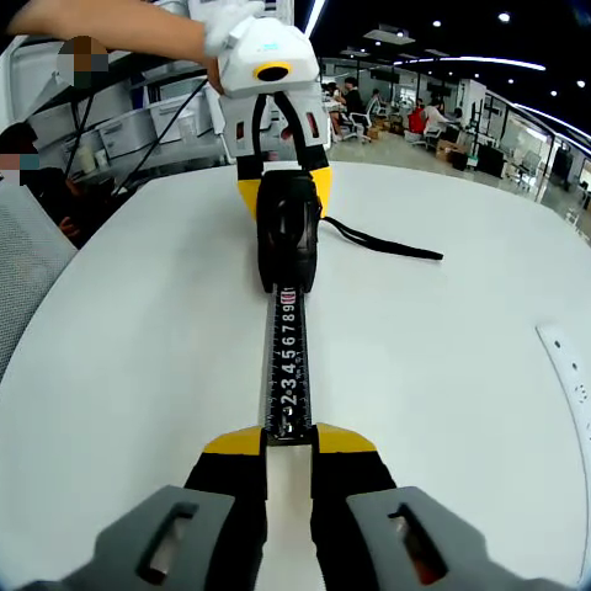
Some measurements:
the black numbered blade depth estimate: 11.6 cm
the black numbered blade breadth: 2.1 cm
